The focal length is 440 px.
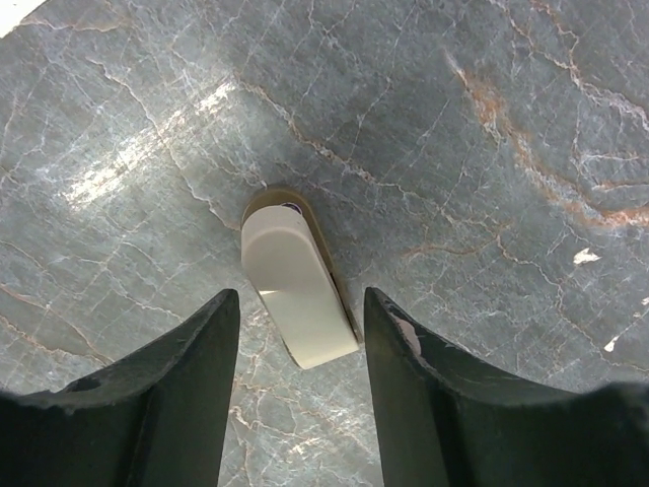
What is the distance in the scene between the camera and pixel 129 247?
0.165 m

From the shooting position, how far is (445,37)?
0.153 m

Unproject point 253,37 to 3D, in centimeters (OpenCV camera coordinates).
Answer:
(-2.4, -7.0, 14.7)

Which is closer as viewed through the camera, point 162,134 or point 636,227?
point 162,134

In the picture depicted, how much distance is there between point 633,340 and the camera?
7.94 inches

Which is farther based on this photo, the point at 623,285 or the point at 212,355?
the point at 623,285

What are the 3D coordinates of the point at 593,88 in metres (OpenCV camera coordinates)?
(0.099, -0.057, 0.164)

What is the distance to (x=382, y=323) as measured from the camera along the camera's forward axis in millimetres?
112

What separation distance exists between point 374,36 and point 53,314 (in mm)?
161

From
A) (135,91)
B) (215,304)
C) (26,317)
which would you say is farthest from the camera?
(26,317)

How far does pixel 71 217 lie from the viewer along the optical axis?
0.159 meters

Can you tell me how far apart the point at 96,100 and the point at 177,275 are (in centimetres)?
6.9

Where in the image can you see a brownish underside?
(277, 196)

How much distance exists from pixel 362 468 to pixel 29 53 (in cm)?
21.8

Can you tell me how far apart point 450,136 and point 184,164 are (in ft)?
0.324

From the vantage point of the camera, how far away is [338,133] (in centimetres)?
16.0

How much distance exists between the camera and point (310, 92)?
154 millimetres

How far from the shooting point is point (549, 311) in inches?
7.57
